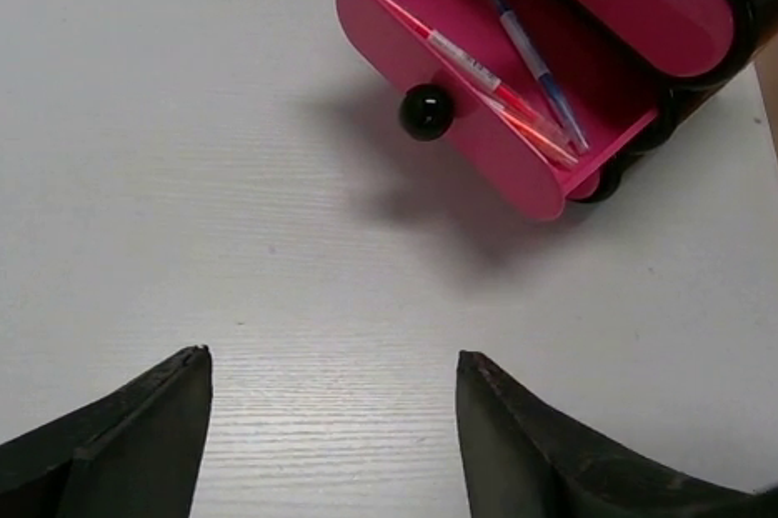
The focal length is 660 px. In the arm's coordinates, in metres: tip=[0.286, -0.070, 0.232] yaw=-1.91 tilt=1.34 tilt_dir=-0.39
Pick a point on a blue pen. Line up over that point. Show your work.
Blue pen: at (508, 19)
Spot straight below the gripper: (261, 500)
Gap right in the picture ≈ 0.126 m
Gap up in the picture ≈ 0.272 m
Picture right, in the arm's axes = (cos(yaw), sin(yaw)) = (cos(-1.91), sin(-1.91)) = (-0.333, -0.943)
Picture up, in the arm's axes = (-sin(yaw), cos(yaw)) = (0.943, -0.333)
Move = gap right · picture right + gap up · picture up = 0.126 · (-0.333, -0.943) + 0.272 · (0.943, -0.333) = (0.215, -0.209) m
Target = tip + move = (0.286, -0.070) + (0.215, -0.209) = (0.501, -0.279) m
Length of the move = √(0.215² + (-0.209)²) = 0.300 m
Lined up already (within 0.02 m)? 0.300 ≥ 0.02, so no
